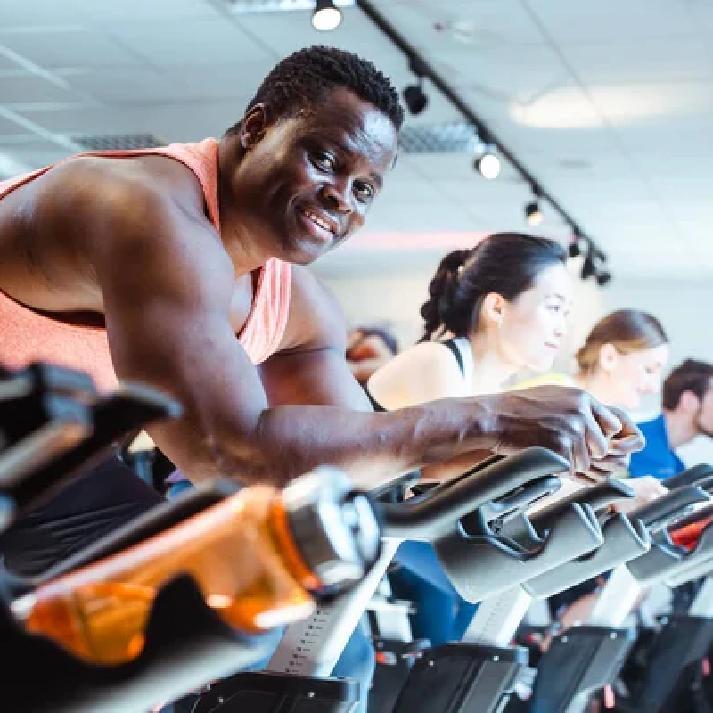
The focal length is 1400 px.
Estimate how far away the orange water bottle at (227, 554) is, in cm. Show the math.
Edges: (60, 647), (369, 498)
Real size ≈ 18.7 cm
Size in the image = √((369 − 60)² + (647 − 498)²) = 343 px
Depth = focal length × real size / size in the image = 1400 × 18.7 / 343 = 76.3 cm
